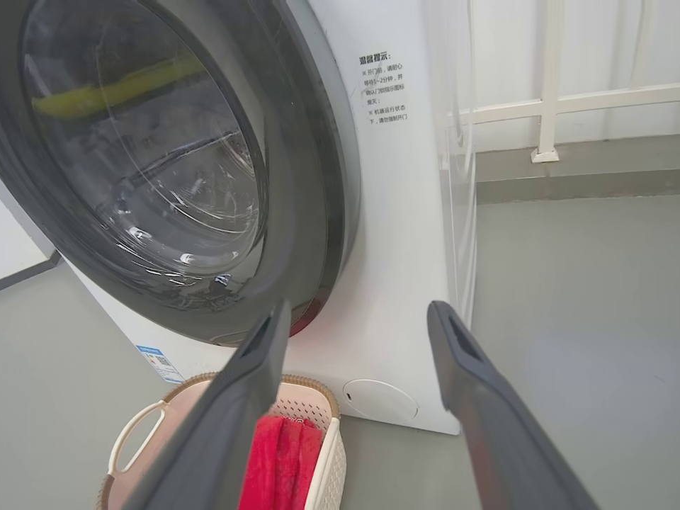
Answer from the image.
Tell me how far into the scene the surface at (398, 81) sits, measured from the camera.
[1] 23.4 cm
[2] 6.6 cm
[3] 12.4 cm
[4] 3.5 cm
Answer: [1]
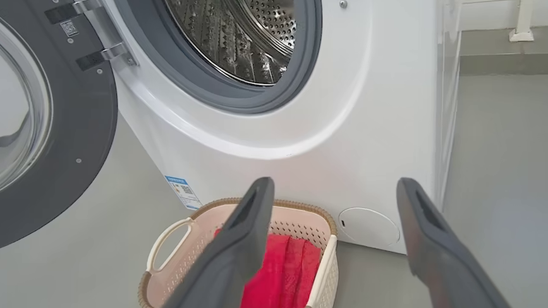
Tell me how far into the scene the surface at (249, 60) sits, measured from the camera.
[1] 17.2 cm
[2] 34.8 cm
[3] 142.6 cm
[4] 70.5 cm
Answer: [4]
